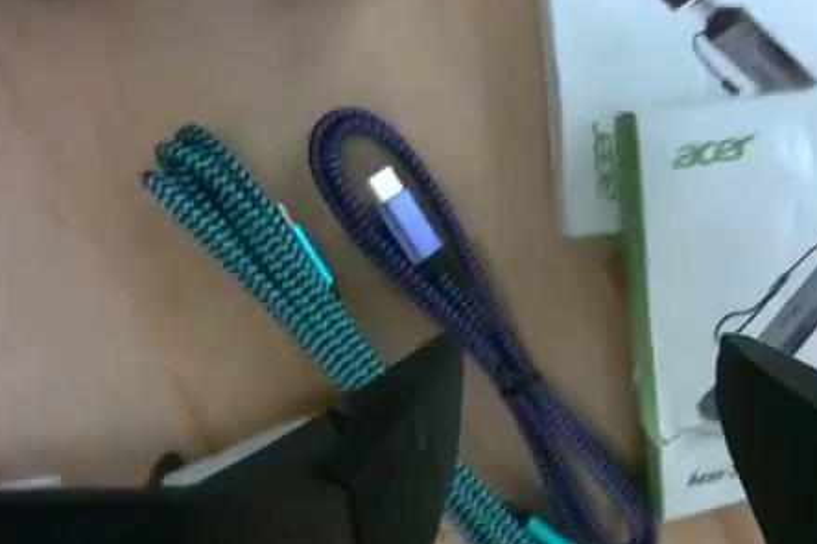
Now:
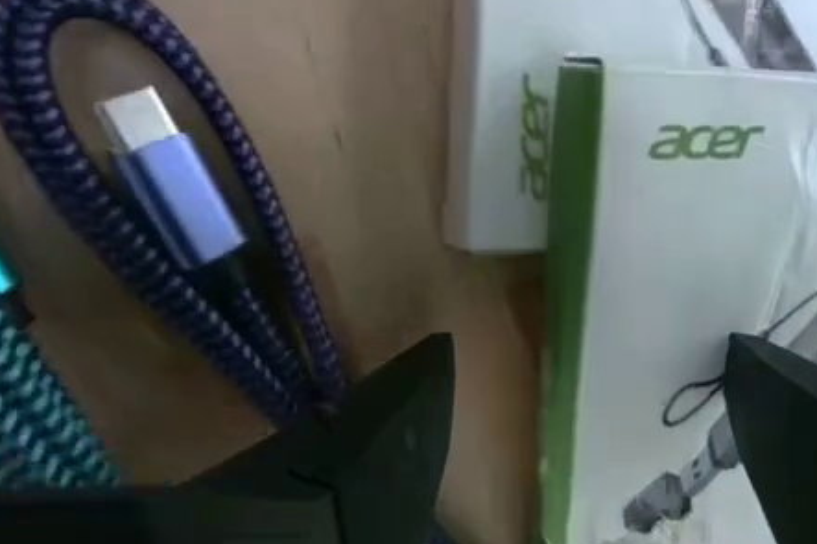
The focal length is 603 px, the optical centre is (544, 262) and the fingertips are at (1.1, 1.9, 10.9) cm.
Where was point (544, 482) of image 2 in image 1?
[638, 386]
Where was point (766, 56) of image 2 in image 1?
[769, 76]
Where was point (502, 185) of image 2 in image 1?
[586, 194]
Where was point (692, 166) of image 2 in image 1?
[705, 169]
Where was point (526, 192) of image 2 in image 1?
[602, 196]
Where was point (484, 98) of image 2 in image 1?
[568, 143]
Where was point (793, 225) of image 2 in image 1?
[792, 197]
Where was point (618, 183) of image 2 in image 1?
[656, 186]
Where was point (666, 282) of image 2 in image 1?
[699, 243]
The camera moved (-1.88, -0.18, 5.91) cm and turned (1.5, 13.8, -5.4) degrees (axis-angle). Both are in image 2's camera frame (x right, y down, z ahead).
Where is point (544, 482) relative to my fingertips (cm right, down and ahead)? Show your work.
In image 1: (638, 386)
Lens distortion: small
Corrected for the turn = (638, 386) rotated by (-1.5, -13.8, 5.4) degrees = (479, 403)
Shift in y = 403 - 482 = -79 px
Pixels from centre = 403 - 262 = 141 px
Depth = (focal length * move down - pixels from centre * move ahead) / shift = (603 * (-0.18) - 141 * 5.91) / (-79) = (-108.54 - 833.31) / (-79) = -941.85 / (-79) = 11.9 cm
Right of the camera = (x - centre x) * depth / focal length = (544 - 544) * 11.9 / 603 = 0.0 cm
Down from the camera = (y - centre y) * depth / focal length = (482 - 262) * 11.9 / 603 = 4.3 cm
Offset = (right, down, depth) - fingertips = (0.0, 4.3, 11.9) - (1.1, 1.9, 10.9) = (-1.1, 2.4, 1.0) cm
Would closing now pinch that exact spot? no
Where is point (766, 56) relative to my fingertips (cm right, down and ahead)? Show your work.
In image 1: (769, 76)
Lens distortion: small
Corrected for the turn = (769, 76) rotated by (-1.5, -13.8, 5.4) degrees = (628, 118)
Shift in x = 628 - 766 = -138 px
Pixels from centre = 628 - 544 = 84 px
Depth = (focal length * move right - pixels from centre * move ahead) / shift = (603 * (-1.88) - 84 * 5.91) / (-138) = (-1133.64 - 496.44) / (-138) = -1630.08 / (-138) = 11.8 cm
Right of the camera = (x - centre x) * depth / focal length = (766 - 544) * 11.8 / 603 = 4.3 cm
Down from the camera = (y - centre y) * depth / focal length = (56 - 262) * 11.8 / 603 = -4.0 cm
Offset = (right, down, depth) - fingertips = (4.3, -4.0, 11.8) - (1.1, 1.9, 10.9) = (3.2, -5.9, 0.9) cm
Would closing now pinch that exact spot? no
